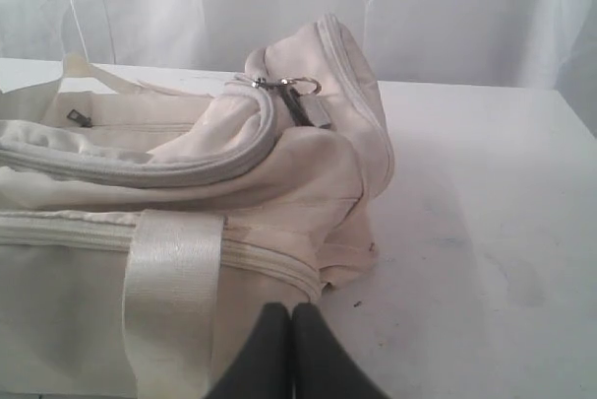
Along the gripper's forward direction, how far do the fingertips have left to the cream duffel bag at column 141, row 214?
111mm.
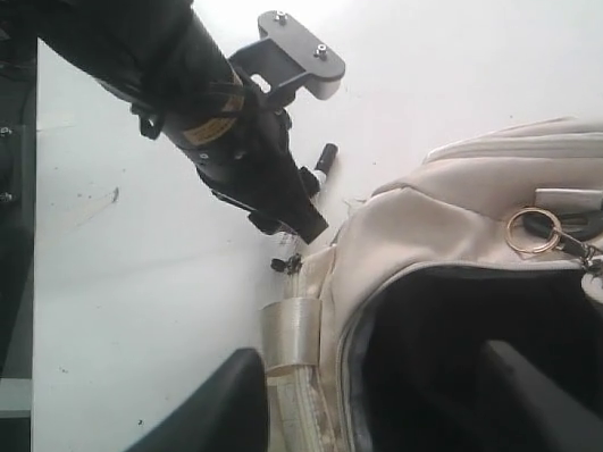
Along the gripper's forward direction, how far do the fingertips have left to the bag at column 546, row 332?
220mm.
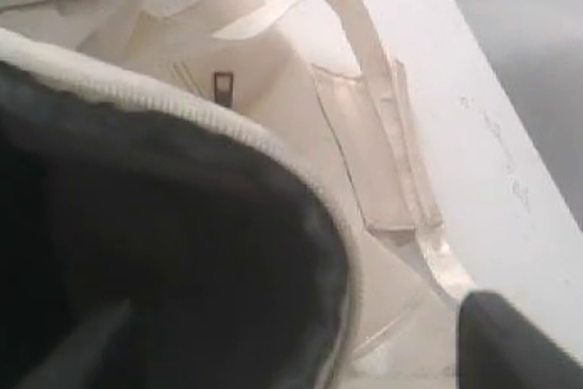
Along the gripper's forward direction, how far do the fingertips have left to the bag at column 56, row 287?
214mm.
